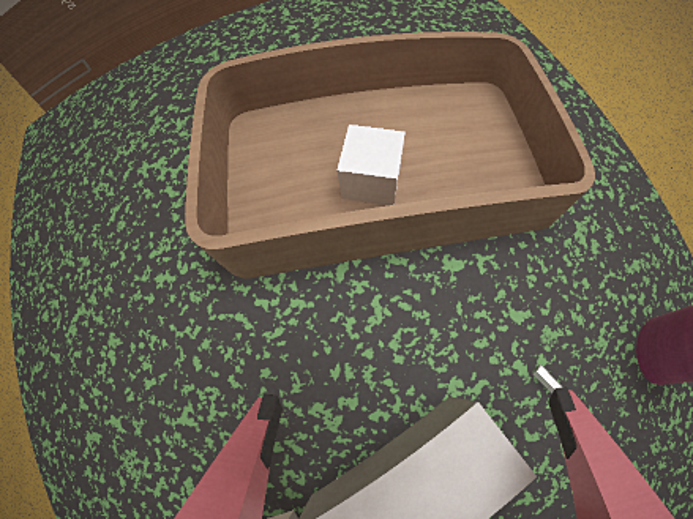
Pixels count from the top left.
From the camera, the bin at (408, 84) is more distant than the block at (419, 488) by 13.1 cm.
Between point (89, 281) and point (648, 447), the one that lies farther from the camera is point (89, 281).
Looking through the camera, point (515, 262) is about 21.2 cm away.
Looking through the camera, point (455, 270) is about 21.3 cm away.
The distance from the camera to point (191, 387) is 20.0 cm.
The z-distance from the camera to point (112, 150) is 26.5 cm.
